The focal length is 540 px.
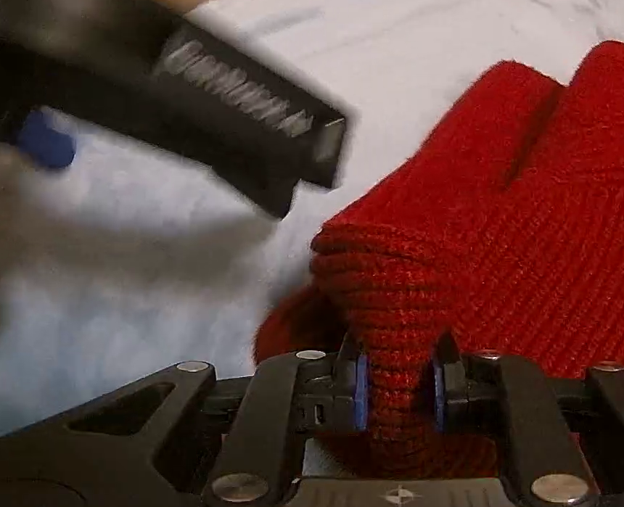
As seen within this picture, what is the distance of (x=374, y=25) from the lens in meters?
0.34

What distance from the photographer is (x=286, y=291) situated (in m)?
0.20

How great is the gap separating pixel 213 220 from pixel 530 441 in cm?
16.8

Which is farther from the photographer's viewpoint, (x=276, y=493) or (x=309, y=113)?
(x=309, y=113)

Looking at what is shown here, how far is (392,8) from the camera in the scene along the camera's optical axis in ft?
1.17

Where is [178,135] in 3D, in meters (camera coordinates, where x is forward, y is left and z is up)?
(0.116, 0.030, 0.025)

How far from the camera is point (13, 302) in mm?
175

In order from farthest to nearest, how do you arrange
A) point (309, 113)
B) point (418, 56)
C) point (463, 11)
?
point (463, 11) > point (418, 56) > point (309, 113)

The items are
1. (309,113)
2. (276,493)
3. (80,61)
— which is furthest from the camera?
(309,113)

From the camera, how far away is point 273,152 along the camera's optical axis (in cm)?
11.7

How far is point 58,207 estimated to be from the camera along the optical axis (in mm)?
202

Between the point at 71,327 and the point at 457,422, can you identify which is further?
the point at 71,327

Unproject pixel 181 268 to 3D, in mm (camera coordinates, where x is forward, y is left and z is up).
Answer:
(200, 49, -6)

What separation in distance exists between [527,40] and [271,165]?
0.34m

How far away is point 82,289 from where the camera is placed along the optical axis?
0.606 ft

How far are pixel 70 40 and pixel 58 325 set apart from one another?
11.5cm

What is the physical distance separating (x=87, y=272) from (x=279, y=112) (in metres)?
0.11

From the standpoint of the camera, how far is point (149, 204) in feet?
0.70

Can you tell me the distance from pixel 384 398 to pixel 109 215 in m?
0.14

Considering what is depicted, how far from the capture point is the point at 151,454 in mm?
68

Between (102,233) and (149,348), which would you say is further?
(102,233)

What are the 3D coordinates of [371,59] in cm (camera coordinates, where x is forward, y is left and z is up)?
(31.2, -3.4, 11.7)

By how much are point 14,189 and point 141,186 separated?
0.184ft
